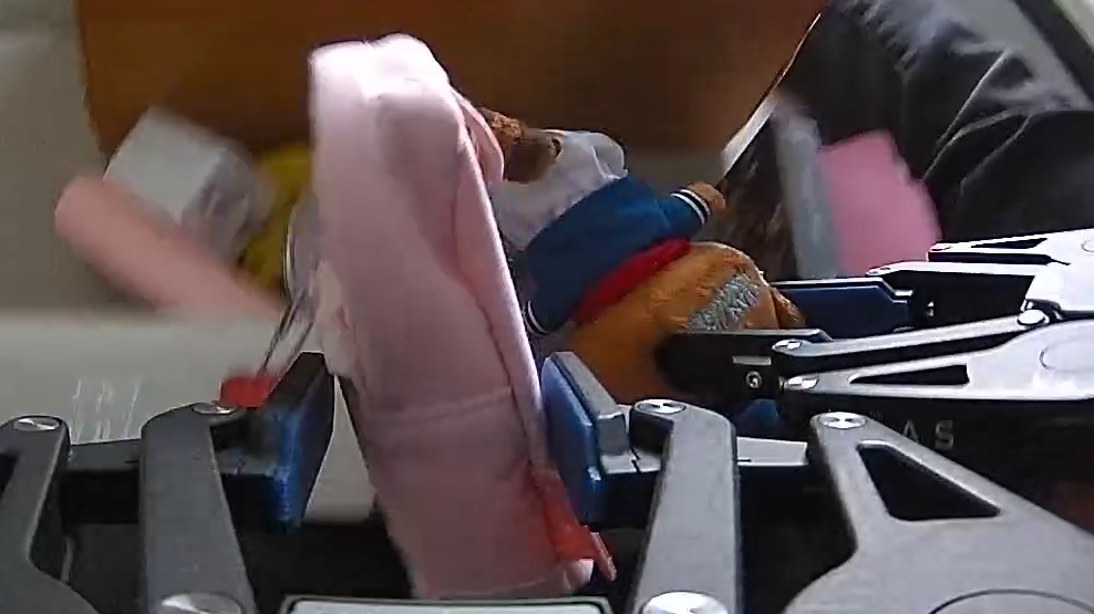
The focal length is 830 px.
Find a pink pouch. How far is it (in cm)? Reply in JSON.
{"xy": [442, 384], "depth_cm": 12.1}
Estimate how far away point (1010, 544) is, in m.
0.061
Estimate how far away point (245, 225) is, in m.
0.258
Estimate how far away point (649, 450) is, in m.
0.099
